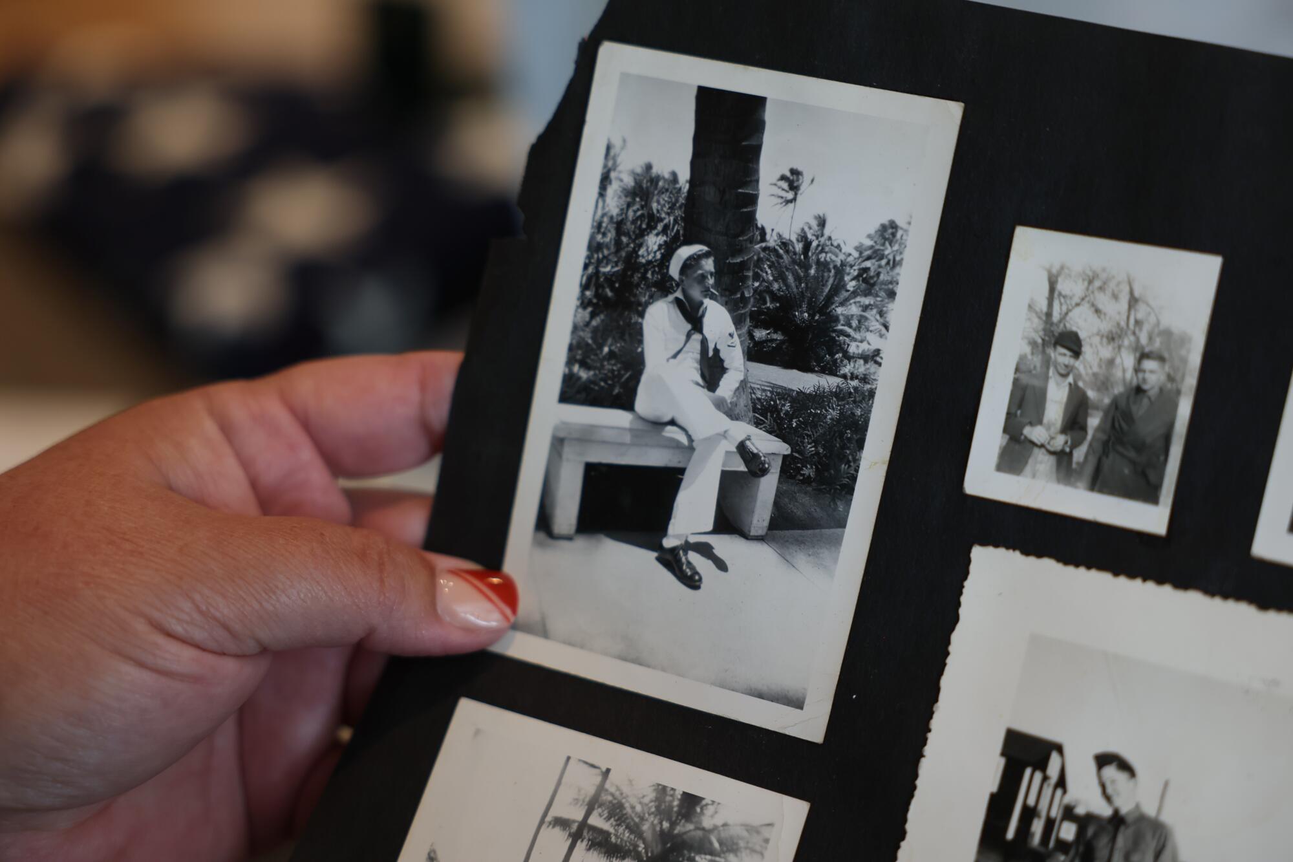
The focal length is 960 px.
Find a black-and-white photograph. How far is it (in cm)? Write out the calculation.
Pixel: (724, 377)
Edge pixels: (667, 698), (776, 77)
Apparent span = sqrt((776 - 667)**2 + (698 - 77)**2) = 630 px
True span ~ 11.2 cm
Distance = focal length * true span / apparent span = 960 * 11.2 / 630 = 17.1 cm
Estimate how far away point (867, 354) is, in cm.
16.5
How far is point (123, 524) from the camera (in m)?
0.17
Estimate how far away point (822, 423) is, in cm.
16.6
